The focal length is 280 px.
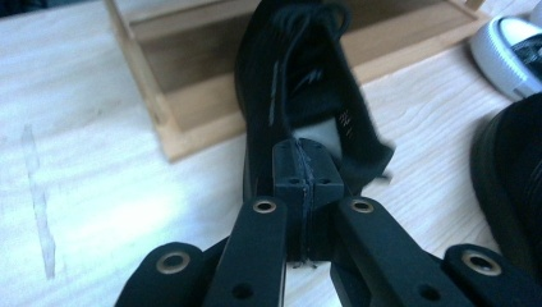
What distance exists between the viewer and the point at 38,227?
0.208m

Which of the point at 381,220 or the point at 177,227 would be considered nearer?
the point at 381,220

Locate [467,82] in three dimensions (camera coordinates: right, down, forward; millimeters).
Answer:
(231, -83, 321)

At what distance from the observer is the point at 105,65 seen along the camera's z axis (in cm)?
30.1

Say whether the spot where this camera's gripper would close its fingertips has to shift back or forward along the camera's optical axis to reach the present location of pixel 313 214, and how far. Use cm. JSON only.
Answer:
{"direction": "back", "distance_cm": 2.9}

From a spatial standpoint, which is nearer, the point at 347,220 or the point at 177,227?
the point at 347,220

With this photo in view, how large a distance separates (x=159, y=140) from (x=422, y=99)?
278mm

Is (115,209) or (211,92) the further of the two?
(211,92)

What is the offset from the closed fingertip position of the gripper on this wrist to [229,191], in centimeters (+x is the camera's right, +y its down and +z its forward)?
(-4.4, 2.5, 12.0)

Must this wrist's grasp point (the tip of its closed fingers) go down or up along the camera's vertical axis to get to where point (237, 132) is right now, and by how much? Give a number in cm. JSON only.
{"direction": "up", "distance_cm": 2.6}

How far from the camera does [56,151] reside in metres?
0.243

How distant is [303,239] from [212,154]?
179 millimetres

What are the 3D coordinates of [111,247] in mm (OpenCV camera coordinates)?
(-117, 70, 203)

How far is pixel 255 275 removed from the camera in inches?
2.07

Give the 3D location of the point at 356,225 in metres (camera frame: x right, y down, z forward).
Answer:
(0.021, 0.018, 0.068)

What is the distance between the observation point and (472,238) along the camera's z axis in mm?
222

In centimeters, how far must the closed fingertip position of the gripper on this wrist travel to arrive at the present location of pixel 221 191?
13.2

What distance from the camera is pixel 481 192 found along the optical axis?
0.788 feet

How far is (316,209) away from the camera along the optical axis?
0.083 meters

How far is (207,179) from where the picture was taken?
0.776 feet

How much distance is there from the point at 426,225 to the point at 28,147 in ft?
1.144

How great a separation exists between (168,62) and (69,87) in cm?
10.2

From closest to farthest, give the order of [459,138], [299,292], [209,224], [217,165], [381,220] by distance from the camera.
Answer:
[381,220] → [299,292] → [209,224] → [217,165] → [459,138]

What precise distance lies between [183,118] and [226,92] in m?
0.053

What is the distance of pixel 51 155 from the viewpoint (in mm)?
240

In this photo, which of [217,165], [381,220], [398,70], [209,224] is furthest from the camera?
[398,70]

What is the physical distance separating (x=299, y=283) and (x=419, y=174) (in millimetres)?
147
